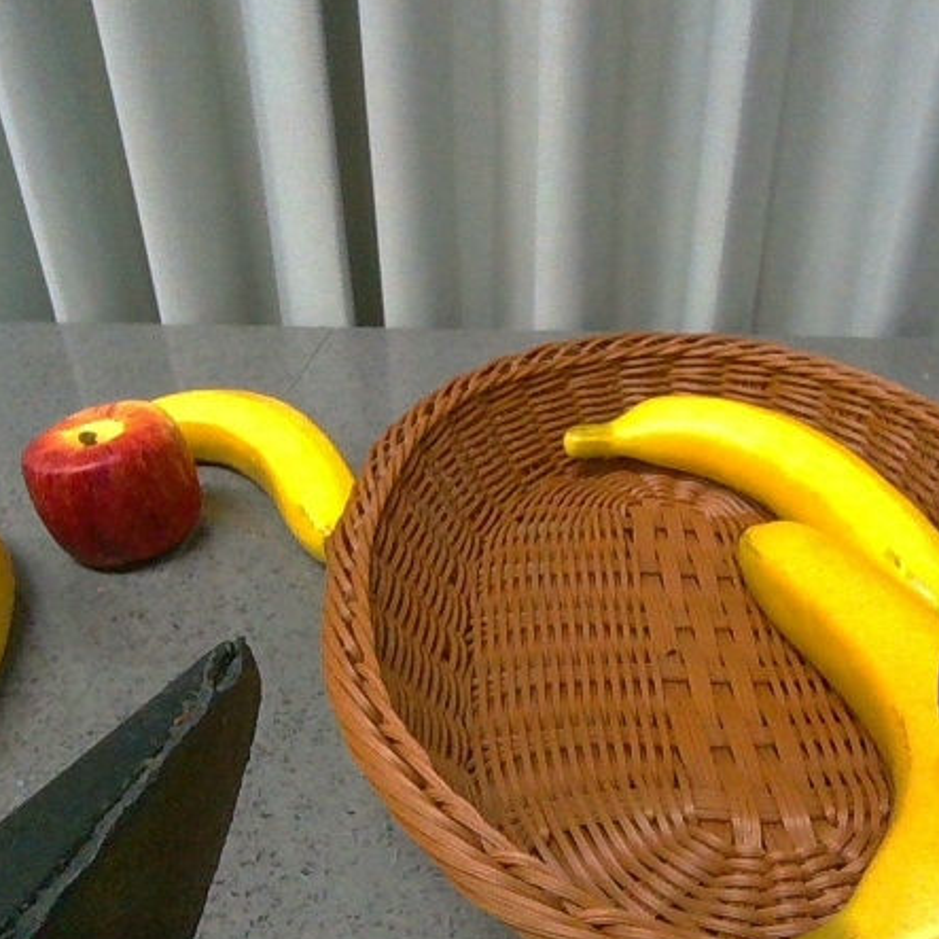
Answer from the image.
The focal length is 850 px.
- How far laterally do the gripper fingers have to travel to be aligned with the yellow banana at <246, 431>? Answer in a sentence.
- To be in line with the yellow banana at <246, 431>, the fingertips should slide 13.7 cm left.
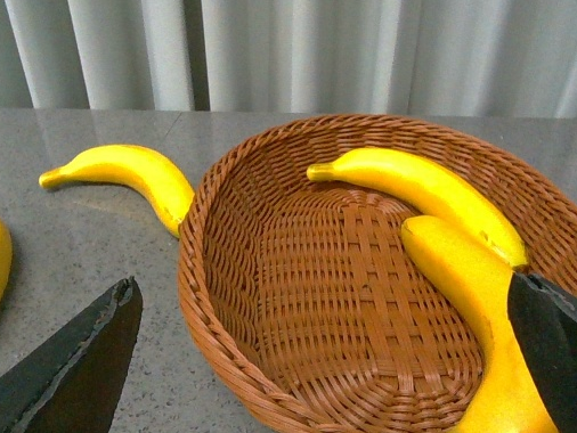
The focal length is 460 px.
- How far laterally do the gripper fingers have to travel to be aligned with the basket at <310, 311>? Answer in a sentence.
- To be in line with the basket at <310, 311>, the fingertips should slide 1.5 cm right.
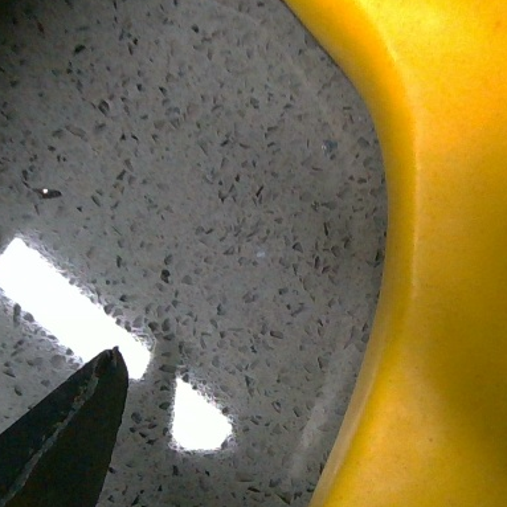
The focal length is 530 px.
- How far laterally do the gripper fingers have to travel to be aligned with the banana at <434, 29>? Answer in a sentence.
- To be in line with the banana at <434, 29>, the fingertips should slide 2.1 cm right.
